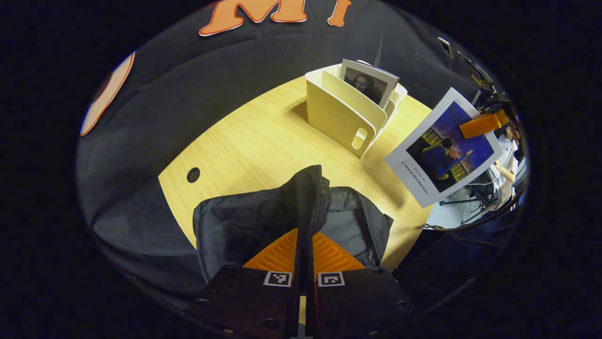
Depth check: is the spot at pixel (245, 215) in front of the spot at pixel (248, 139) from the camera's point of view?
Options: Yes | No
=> Yes
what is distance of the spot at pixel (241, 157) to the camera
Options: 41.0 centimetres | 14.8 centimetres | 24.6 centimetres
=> 41.0 centimetres
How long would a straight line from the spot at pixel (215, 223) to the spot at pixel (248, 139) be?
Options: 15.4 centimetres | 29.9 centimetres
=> 29.9 centimetres
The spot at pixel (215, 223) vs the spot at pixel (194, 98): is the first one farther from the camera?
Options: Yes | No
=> No
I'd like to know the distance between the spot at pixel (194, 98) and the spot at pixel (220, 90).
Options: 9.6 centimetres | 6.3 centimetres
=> 9.6 centimetres
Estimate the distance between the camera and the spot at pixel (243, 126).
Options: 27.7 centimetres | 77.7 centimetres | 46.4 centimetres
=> 46.4 centimetres
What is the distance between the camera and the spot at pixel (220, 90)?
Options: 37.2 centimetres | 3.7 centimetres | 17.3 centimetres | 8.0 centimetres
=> 37.2 centimetres
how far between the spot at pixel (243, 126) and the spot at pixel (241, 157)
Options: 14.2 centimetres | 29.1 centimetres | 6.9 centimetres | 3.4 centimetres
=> 14.2 centimetres
